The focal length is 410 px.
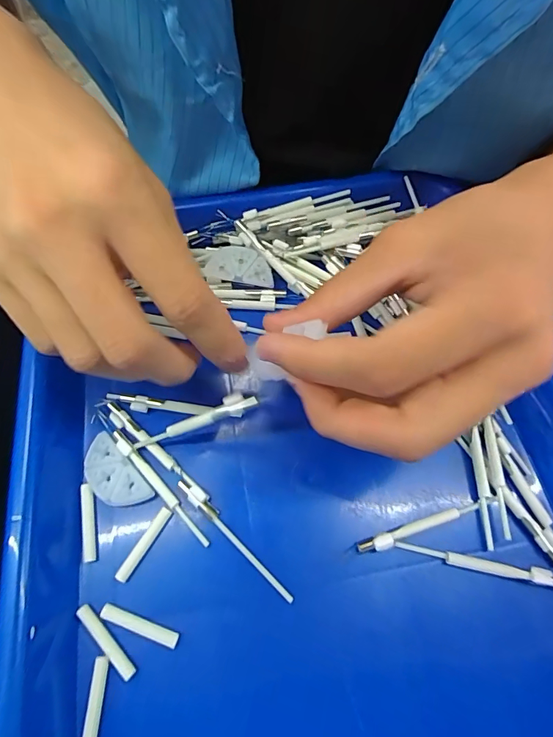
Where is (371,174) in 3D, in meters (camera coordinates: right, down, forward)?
(0.057, -0.117, 0.247)

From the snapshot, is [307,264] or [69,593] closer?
[69,593]

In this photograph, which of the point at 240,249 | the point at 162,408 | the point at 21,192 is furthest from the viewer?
the point at 240,249

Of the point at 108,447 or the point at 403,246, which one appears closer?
the point at 403,246

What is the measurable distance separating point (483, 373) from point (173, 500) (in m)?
0.14

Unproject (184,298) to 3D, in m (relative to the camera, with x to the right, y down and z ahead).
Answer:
(-0.034, -0.026, 0.149)

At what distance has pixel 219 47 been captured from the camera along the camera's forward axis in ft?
0.59

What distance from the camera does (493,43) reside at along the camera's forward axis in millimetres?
148

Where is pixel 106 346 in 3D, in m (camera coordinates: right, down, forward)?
(-0.060, -0.008, 0.144)

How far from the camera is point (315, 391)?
0.500ft

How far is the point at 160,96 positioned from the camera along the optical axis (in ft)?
0.64

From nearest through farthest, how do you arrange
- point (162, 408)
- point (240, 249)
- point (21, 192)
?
point (21, 192) < point (162, 408) < point (240, 249)

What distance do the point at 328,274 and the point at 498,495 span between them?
14.0cm

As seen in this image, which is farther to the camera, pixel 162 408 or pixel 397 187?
pixel 397 187

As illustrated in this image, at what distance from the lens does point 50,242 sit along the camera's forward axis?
13.5 cm

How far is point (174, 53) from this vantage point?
18.6 cm

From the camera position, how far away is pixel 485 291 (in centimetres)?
12.7

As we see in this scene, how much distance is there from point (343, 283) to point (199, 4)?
126 millimetres

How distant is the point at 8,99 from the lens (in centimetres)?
14.4

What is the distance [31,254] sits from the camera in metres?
0.14

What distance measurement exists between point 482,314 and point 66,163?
14.2cm

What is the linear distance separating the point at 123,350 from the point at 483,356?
12.1cm

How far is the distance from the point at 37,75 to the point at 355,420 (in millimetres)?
173
